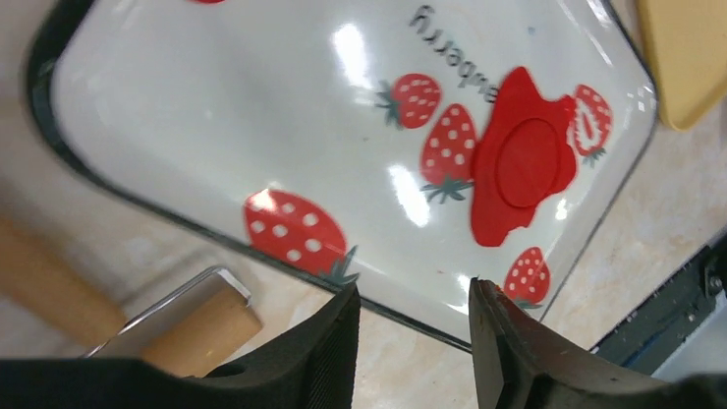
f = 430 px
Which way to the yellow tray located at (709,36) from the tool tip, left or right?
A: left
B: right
B

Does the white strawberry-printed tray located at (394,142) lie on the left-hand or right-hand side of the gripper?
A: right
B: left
B

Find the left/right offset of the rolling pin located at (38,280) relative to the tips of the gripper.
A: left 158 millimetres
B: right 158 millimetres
A

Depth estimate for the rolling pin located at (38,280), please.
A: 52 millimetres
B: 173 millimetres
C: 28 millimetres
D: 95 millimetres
B

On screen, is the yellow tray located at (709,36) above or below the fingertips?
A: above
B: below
A

